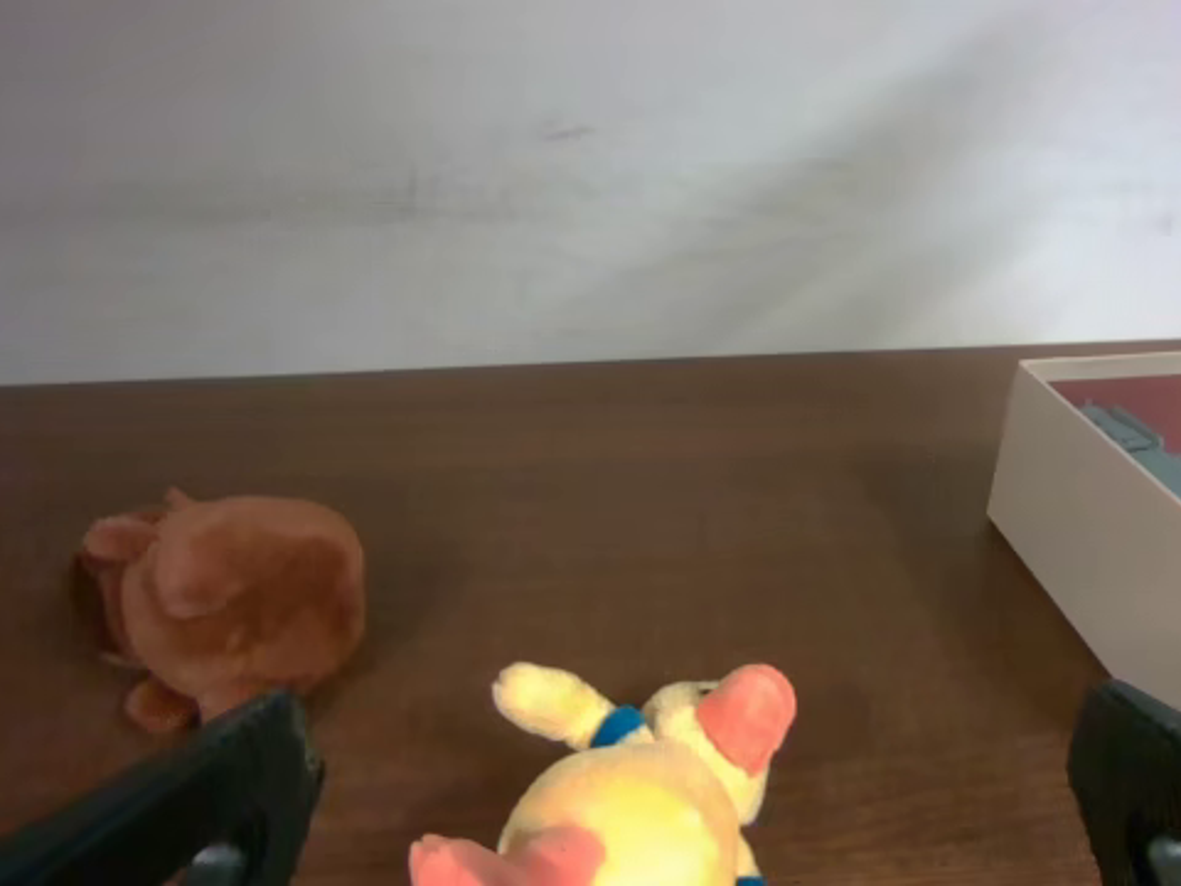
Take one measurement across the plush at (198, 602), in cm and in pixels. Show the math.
Physical size ≈ 9.9 cm
Edges: (102, 630), (362, 555)
Size in the image = √((362 − 102)² + (630 − 555)²) = 271 px
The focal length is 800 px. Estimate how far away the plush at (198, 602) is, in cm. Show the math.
Distance from the camera = focal length × physical size / size in the image = 800 × 9.9 / 271 = 29.2 cm
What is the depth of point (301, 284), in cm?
55.4
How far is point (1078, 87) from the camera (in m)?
0.55
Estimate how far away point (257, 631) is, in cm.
29.4
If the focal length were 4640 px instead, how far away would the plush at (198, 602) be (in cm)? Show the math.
Distance from the camera = focal length × physical size / size in the image = 4640 × 9.9 / 271 = 169.5 cm
